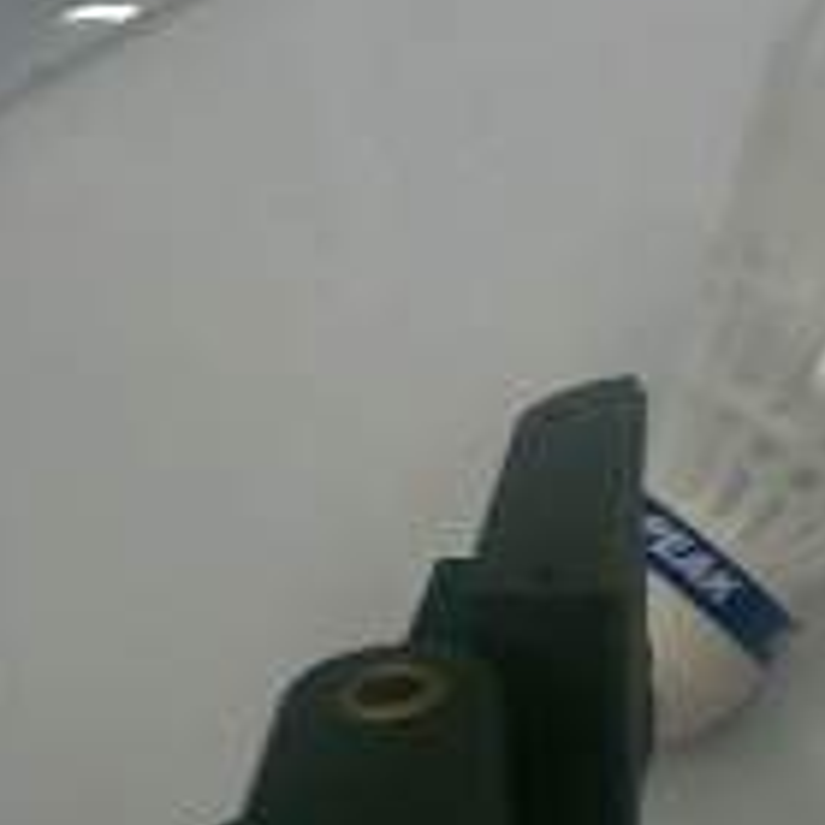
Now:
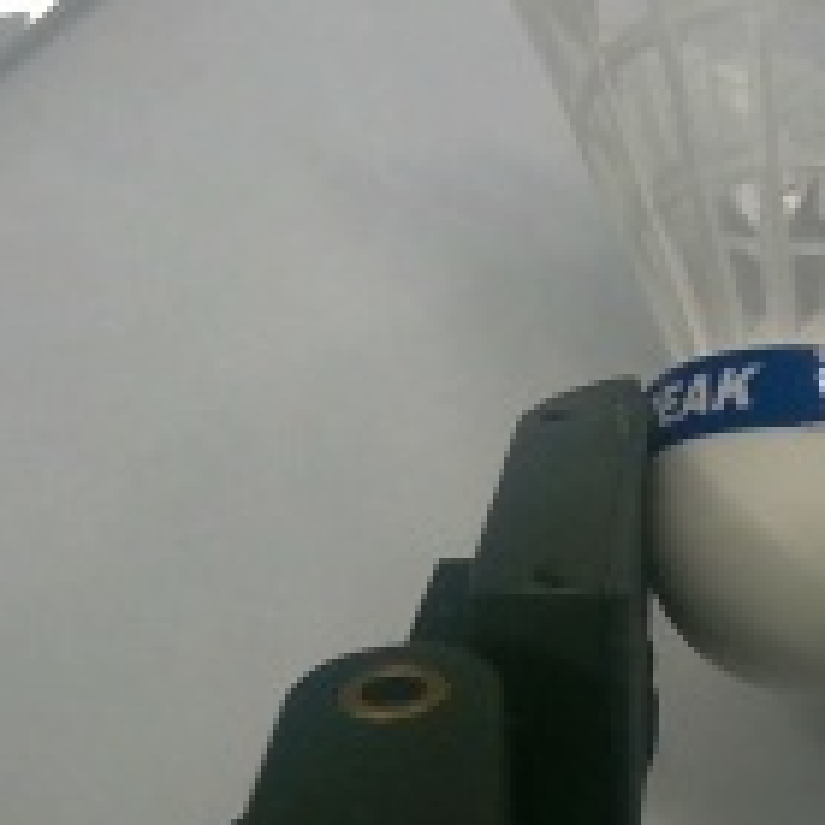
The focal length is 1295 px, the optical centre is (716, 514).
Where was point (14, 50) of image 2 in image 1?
[80, 53]
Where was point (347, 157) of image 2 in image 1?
[333, 173]
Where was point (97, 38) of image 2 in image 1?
[147, 52]
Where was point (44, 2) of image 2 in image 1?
[124, 13]
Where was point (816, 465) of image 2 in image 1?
hidden
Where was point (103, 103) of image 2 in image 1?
[145, 105]
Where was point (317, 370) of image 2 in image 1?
[274, 338]
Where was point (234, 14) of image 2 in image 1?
[265, 48]
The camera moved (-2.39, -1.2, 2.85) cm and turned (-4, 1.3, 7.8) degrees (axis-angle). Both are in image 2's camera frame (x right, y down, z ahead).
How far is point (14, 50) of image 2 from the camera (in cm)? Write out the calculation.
In image 1: (80, 53)
Lens distortion: small
Corrected for the turn = (80, 53) rotated by (4, -1.3, -7.8) degrees = (-39, 40)
Shift in x = -39 − 14 = -53 px
Pixels from centre = -39 − 716 = -755 px
Depth = (focal length × move right − pixels from centre × move ahead) / shift = (1295 × (-2.39) − (-755) × 2.85) / (-53) = (-3095.05 − (-2151.75)) / (-53) = -943.3 / (-53) = 17.8 cm
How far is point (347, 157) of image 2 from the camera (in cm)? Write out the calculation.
In image 1: (333, 173)
Lens distortion: small
Corrected for the turn = (333, 173) rotated by (4, -1.3, -7.8) degrees = (243, 131)
Shift in x = 243 − 347 = -104 px
Pixels from centre = 243 − 716 = -473 px
Depth = (focal length × move right − pixels from centre × move ahead) / shift = (1295 × (-2.39) − (-473) × 2.85) / (-104) = (-3095.05 − (-1348.05)) / (-104) = -1747 / (-104) = 16.8 cm
